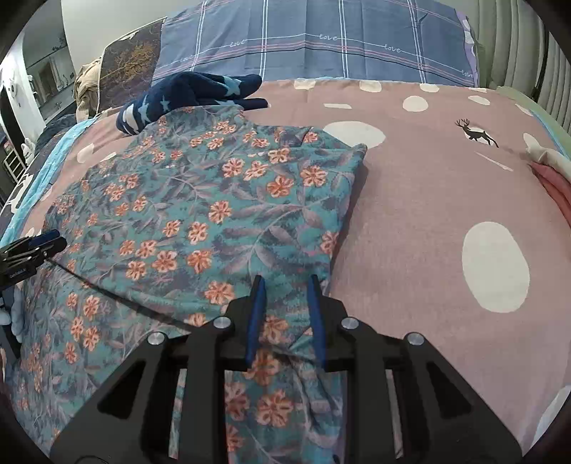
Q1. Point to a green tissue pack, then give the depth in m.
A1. no green tissue pack in this image

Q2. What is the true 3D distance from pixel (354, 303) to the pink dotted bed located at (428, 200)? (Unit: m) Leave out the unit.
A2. 0.099

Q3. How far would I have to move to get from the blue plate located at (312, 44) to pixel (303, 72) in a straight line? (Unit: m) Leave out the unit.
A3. not in this picture

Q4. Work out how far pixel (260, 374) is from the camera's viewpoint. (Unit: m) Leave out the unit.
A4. 0.090

